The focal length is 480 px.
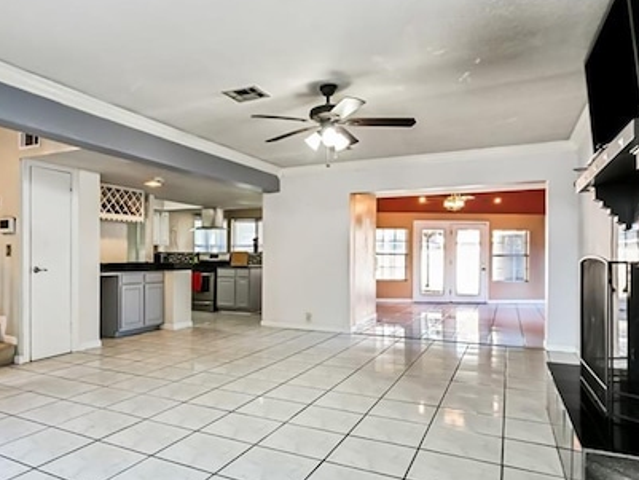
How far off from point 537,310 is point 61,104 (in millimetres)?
10018

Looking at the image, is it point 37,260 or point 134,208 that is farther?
point 134,208

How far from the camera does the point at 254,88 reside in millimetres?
3875

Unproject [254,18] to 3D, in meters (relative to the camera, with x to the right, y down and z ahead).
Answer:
(-0.39, -1.28, 2.81)

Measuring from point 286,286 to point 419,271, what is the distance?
5.71 meters

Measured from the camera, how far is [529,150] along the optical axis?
622cm

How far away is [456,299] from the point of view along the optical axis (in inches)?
480

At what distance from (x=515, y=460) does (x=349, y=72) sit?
9.06 ft

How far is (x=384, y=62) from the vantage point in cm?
353

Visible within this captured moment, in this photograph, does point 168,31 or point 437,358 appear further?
point 437,358

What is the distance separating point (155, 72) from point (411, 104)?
89.2 inches

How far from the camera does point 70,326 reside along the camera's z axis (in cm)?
530

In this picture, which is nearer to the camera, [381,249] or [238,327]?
[238,327]

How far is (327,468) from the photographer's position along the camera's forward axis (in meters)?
2.55

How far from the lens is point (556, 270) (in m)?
6.00

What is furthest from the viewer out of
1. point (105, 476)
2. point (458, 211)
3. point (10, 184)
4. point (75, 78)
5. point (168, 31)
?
point (458, 211)

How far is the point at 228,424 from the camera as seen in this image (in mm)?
3108

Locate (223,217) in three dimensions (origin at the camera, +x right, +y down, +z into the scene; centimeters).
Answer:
(-224, -51, 1087)

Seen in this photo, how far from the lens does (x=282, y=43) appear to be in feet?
10.3

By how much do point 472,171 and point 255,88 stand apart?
3.56m

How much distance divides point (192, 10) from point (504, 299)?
1127cm

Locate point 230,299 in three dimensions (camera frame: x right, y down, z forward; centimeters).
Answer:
(-180, 118, 927)

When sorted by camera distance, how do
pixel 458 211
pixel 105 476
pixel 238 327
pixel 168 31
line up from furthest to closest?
pixel 458 211, pixel 238 327, pixel 168 31, pixel 105 476
